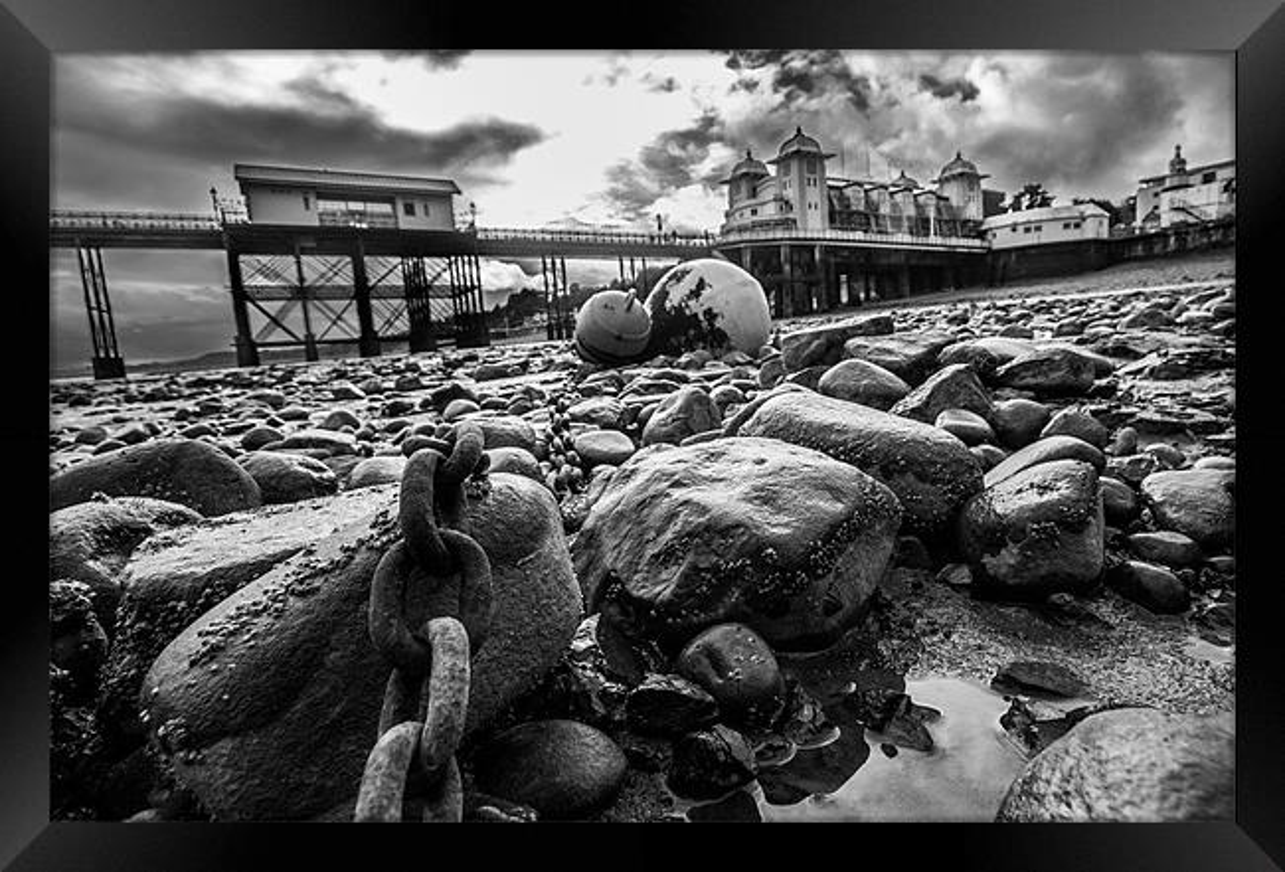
For a two-finger grasp, how wide is the rusty chain, in inches? Just the number.
3.8
Which is nearer in depth, the rusty chain or the smooth grey rock at pixel x=736, y=542?
rusty chain
